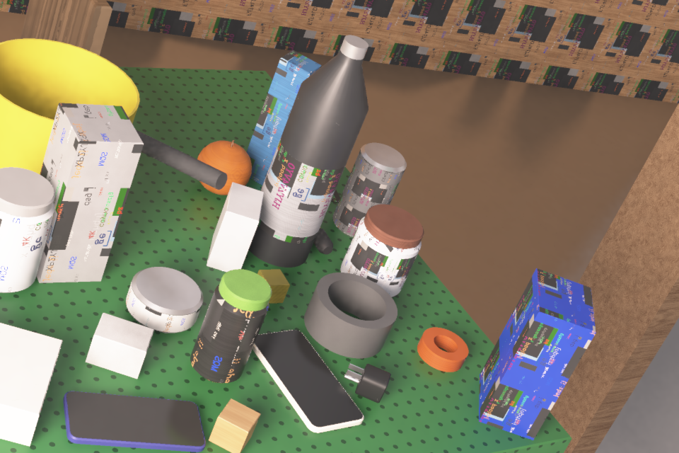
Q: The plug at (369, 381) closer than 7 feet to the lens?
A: yes
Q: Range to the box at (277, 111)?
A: approx. 5.8 feet
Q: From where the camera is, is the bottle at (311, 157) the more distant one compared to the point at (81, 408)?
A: yes
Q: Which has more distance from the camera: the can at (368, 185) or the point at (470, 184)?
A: the point at (470, 184)
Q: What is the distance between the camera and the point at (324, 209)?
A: approx. 5.4 feet
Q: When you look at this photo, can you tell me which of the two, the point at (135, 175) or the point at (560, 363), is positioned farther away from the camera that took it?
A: the point at (135, 175)
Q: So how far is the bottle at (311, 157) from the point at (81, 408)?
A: approx. 1.4 feet
